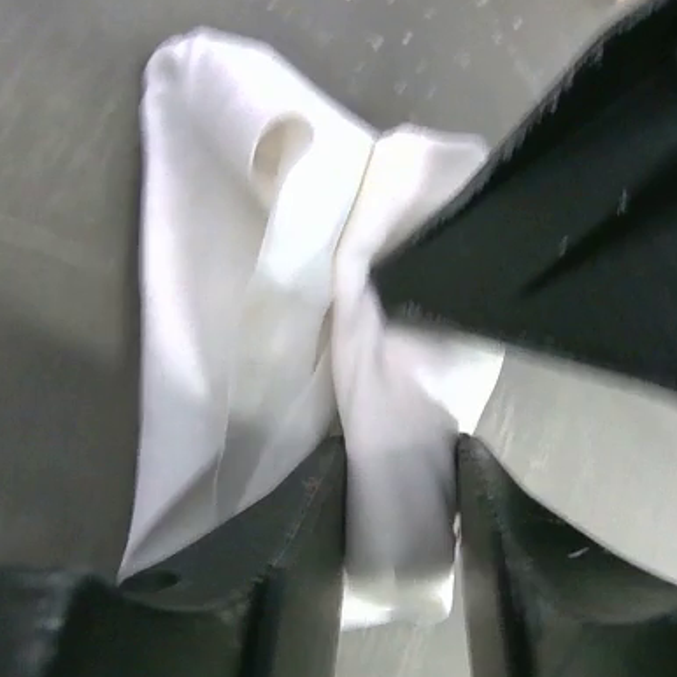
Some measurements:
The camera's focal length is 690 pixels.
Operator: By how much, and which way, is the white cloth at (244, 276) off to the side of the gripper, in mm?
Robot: left by 30 mm
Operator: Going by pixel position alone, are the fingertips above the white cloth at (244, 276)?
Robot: no
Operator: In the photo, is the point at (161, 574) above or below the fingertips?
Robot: below
